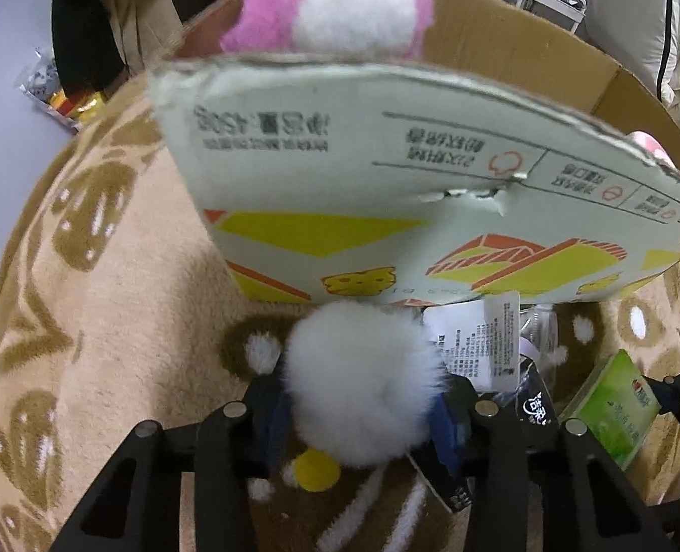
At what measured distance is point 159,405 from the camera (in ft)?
0.390

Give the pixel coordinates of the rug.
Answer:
(112, 324)

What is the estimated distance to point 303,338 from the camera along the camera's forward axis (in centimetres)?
9.6

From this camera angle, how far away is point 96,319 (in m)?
0.136

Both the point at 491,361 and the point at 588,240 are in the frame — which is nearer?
the point at 588,240

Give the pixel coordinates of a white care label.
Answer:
(485, 344)

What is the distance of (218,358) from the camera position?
0.130m

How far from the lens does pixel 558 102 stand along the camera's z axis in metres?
0.159

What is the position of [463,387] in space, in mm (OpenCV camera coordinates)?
(40, 36, 90)

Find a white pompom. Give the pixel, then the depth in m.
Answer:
(359, 379), 0.087 m

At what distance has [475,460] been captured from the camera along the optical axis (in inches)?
2.44

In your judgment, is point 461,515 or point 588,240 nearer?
point 588,240

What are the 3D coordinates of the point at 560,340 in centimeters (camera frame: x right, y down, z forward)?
(12.6, 3.8, 14.4)

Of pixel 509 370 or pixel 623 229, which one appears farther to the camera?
pixel 509 370

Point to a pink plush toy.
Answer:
(334, 3)

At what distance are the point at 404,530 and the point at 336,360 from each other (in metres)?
0.099

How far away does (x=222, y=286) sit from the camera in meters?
0.144

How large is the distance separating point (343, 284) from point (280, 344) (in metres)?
0.042

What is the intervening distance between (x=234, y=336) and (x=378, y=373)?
7.5 centimetres

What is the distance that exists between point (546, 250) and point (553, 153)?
0.164ft

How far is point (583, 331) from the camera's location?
0.478 ft
